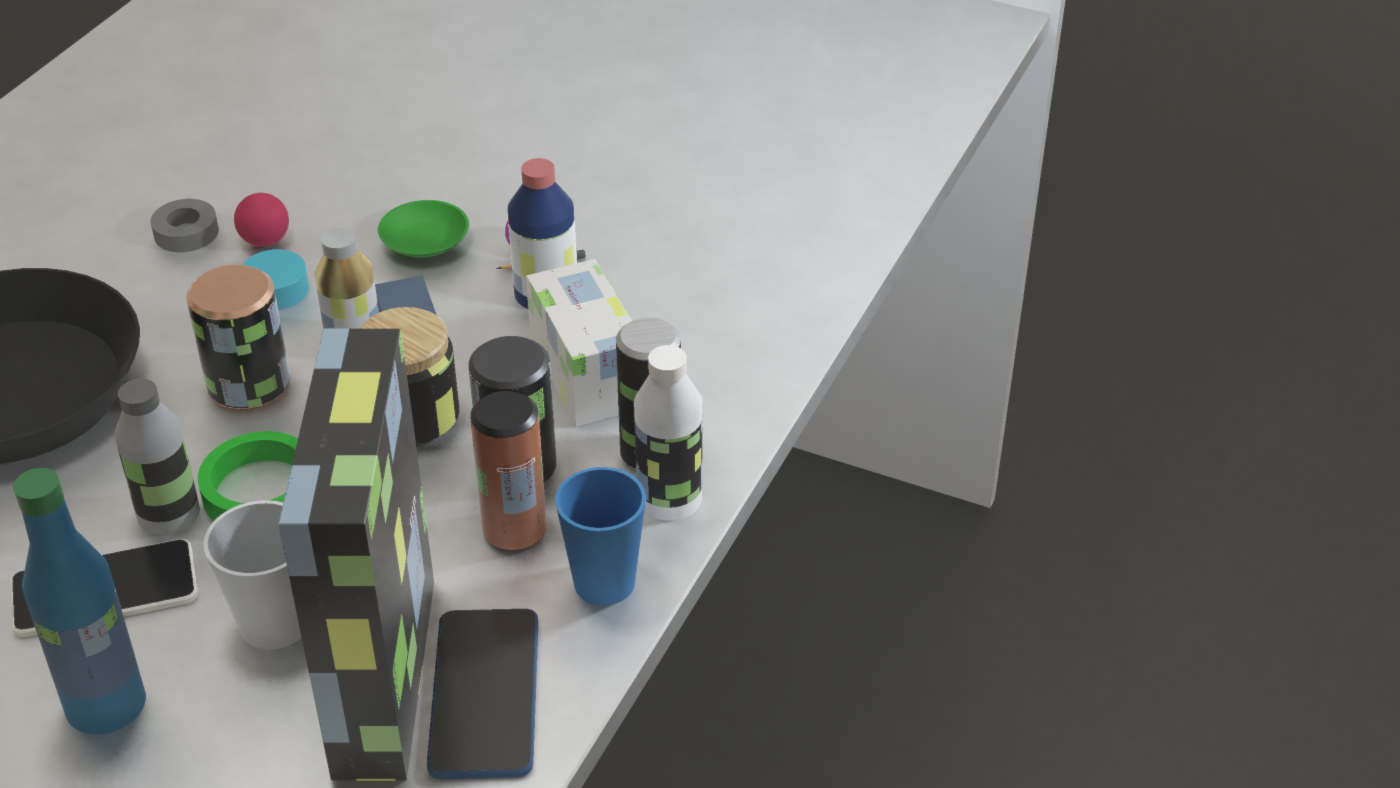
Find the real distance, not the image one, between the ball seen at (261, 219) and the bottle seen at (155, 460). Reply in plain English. My estimate is 0.38 metres.
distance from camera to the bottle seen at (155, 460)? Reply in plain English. Estimated at 1.54 metres.
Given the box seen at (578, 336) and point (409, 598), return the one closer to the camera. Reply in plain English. Point (409, 598).
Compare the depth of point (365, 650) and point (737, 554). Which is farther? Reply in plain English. Point (737, 554) is the farther one.
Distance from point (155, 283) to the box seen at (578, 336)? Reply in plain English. Approximately 0.45 metres.
